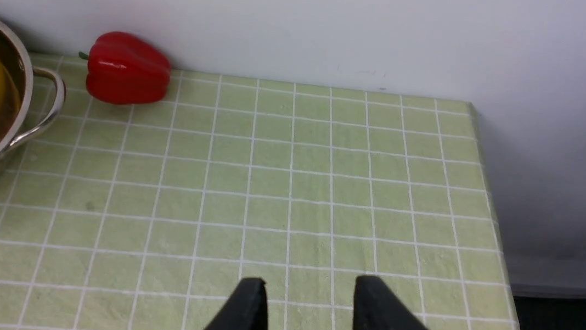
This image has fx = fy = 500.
quick q: the surface at x=58, y=164 under 31 inches from the cam?
1) Yes
2) No
Answer:
1
Distance, the surface at x=140, y=55 to the surface at x=229, y=162?
1) 6.1 inches
2) 9.3 inches
3) 14.4 inches
Answer:
1
Of the surface at x=140, y=55 and the surface at x=60, y=293, which one is farther from the camera?
1) the surface at x=60, y=293
2) the surface at x=140, y=55
Answer:
2
Would you say the surface at x=18, y=227 or the surface at x=229, y=162 is farther from the camera?
1) the surface at x=229, y=162
2) the surface at x=18, y=227
Answer:
1
In this picture, how far from the camera is the surface at x=514, y=318?
1) 20.3 inches
2) 10.4 inches
Answer:
1
Quick one: depth of the surface at x=244, y=44?
1) 46.1 inches
2) 23.6 inches
Answer:
2
